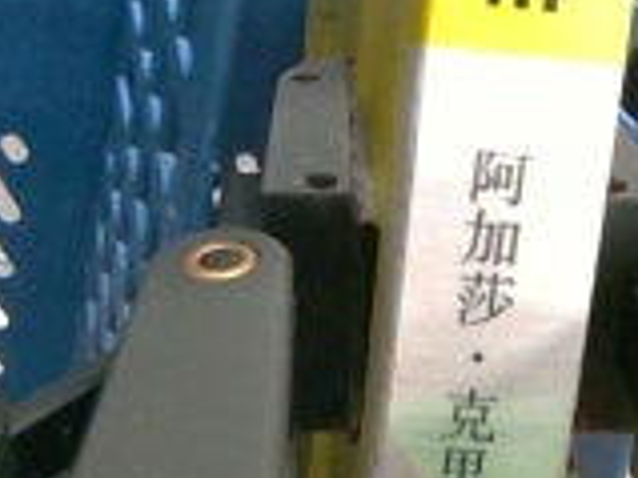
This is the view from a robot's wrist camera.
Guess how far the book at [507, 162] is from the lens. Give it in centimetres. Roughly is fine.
7 centimetres
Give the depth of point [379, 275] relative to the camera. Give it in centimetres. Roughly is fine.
8 centimetres
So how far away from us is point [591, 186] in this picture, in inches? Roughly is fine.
3 inches
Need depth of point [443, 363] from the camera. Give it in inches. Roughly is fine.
3 inches
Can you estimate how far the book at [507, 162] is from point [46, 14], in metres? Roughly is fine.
0.16 metres
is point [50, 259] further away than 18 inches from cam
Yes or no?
no
